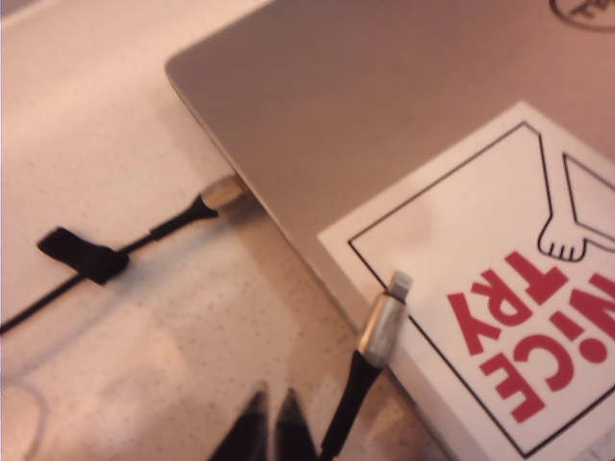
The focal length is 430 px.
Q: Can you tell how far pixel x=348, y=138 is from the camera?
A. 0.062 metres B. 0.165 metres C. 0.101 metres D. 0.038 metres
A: B
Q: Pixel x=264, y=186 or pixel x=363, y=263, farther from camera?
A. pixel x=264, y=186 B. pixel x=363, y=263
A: A
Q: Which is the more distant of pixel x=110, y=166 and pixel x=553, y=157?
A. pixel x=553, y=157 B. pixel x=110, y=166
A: B
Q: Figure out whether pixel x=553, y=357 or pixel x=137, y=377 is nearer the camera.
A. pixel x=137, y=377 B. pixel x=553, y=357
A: B
